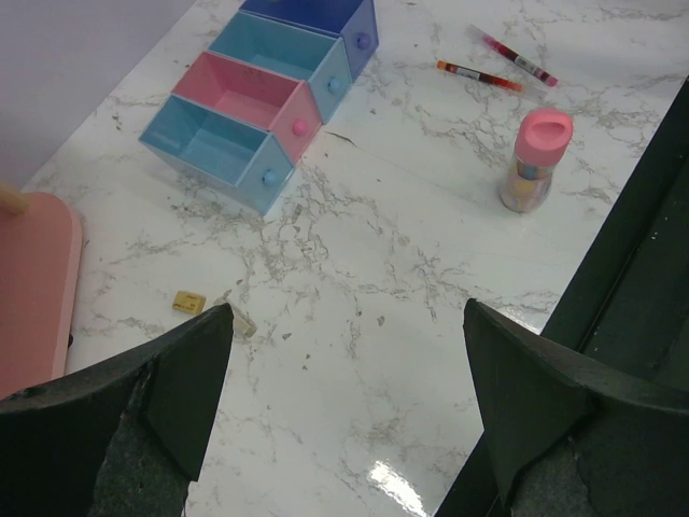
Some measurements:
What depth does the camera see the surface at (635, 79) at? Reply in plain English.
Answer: The camera is separated from the surface at (635, 79) by 0.49 m.
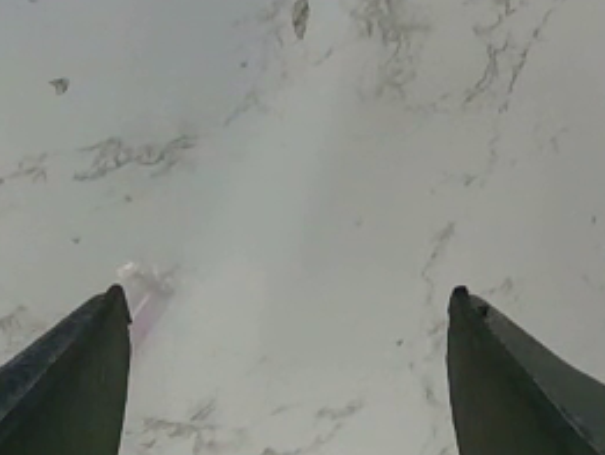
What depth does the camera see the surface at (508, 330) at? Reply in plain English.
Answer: The camera is separated from the surface at (508, 330) by 0.12 m.
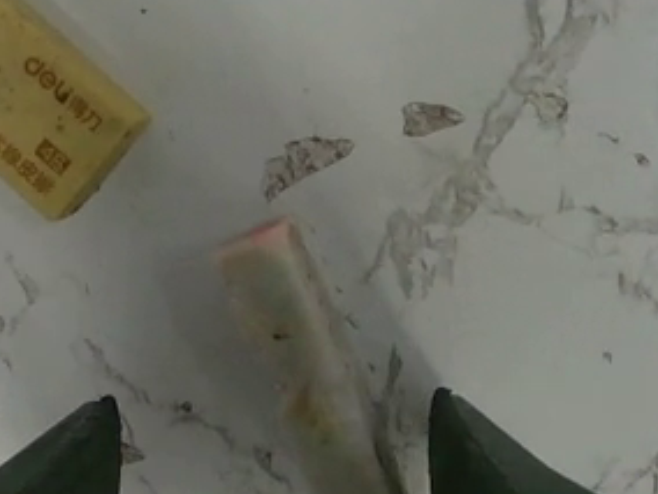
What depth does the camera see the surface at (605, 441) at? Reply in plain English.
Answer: The camera is separated from the surface at (605, 441) by 0.15 m.
